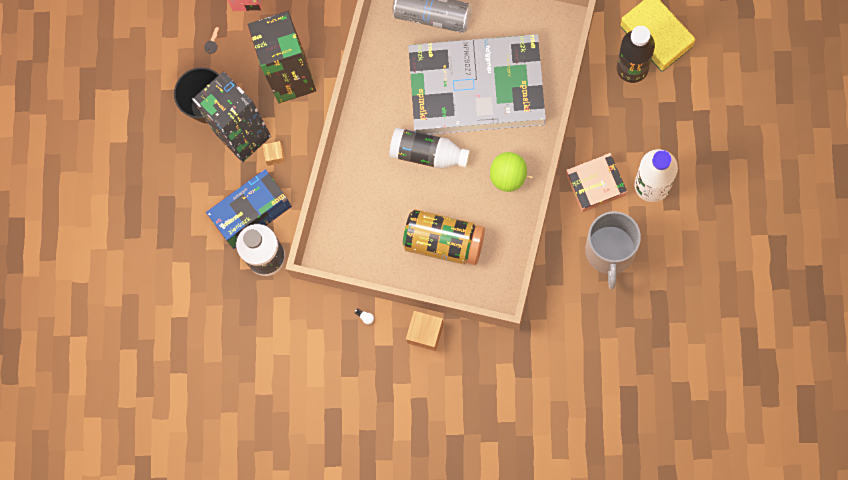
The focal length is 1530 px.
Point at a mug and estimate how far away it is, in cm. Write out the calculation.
Position in the image: (612, 244)
Opposite edges: (595, 268), (629, 216)
Span in pixels = √((629 - 595)² + (268 - 216)²) = 62 px
Actual span ≈ 10.3 cm
Depth = focal length × actual span / span in pixels = 1530 × 10.3 / 62 = 254.2 cm
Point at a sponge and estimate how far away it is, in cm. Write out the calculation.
Position in the image: (661, 30)
Opposite edges: (635, 8), (680, 56)
Span in pixels = √((680 - 635)² + (56 - 8)²) = 66 px
Actual span ≈ 11.6 cm
Depth = focal length × actual span / span in pixels = 1530 × 11.6 / 66 = 268.9 cm
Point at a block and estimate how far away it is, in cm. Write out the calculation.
Position in the image: (424, 331)
Opposite edges: (420, 346), (429, 315)
Span in pixels = √((429 - 420)² + (346 - 315)²) = 32 px
Actual span ≈ 5.3 cm
Depth = focal length × actual span / span in pixels = 1530 × 5.3 / 32 = 253.4 cm
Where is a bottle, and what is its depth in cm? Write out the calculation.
Position in the image: (656, 175)
Opposite edges: (638, 170), (673, 181)
Span in pixels = √((673 - 638)² + (181 - 170)²) = 37 px
Actual span ≈ 6.0 cm
Depth = focal length × actual span / span in pixels = 1530 × 6.0 / 37 = 248.1 cm
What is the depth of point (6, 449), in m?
2.581
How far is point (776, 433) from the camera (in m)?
2.519
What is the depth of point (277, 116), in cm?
268.4
